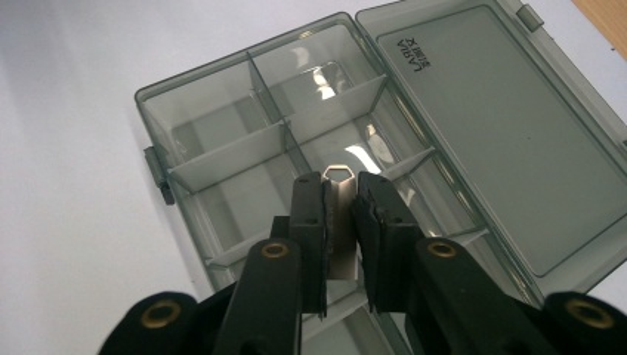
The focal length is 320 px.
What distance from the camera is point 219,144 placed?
0.672ft

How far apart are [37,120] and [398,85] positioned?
8.84 inches

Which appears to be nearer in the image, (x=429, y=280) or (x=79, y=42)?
(x=429, y=280)

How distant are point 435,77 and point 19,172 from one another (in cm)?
27.3

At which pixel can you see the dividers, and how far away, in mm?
[228,156], 171 mm

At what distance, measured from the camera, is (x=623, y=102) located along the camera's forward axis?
0.746 ft

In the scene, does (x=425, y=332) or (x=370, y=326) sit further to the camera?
(x=370, y=326)

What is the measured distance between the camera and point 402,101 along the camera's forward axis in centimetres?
17.6

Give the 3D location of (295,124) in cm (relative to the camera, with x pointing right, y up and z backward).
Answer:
(-1.0, 2.9, -17.6)

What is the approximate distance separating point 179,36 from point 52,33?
0.086 meters

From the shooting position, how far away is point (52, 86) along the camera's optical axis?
8.31 inches

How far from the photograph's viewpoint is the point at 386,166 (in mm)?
206

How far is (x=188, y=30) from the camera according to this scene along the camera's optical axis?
0.230 meters

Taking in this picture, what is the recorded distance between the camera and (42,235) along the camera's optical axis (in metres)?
0.183

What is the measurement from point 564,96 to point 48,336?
13.89 inches

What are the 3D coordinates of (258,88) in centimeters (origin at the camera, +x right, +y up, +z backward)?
(-3.3, 5.4, -19.5)

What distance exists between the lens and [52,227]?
0.607 ft

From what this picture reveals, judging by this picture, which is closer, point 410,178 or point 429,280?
point 429,280
